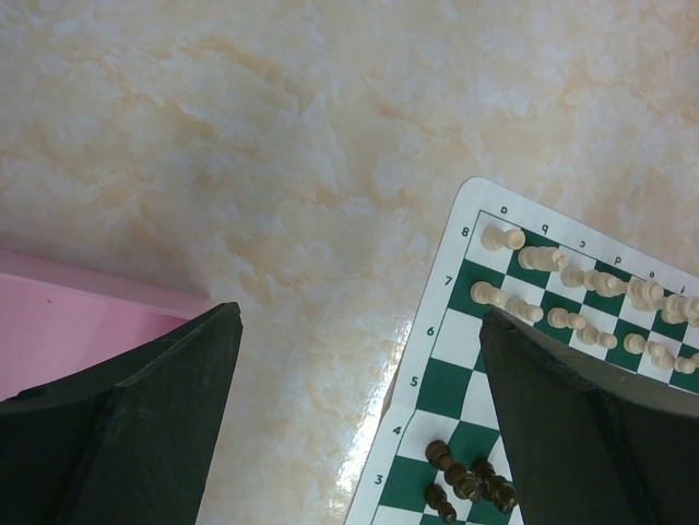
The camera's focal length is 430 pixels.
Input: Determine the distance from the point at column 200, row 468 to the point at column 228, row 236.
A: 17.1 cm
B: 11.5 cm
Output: A
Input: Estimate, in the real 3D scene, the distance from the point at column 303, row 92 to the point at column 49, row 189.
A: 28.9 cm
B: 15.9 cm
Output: B
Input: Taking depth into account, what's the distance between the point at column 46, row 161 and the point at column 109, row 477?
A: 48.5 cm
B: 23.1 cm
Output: B
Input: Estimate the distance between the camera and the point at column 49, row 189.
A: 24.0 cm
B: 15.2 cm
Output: A
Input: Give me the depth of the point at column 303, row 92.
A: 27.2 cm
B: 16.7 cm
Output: A
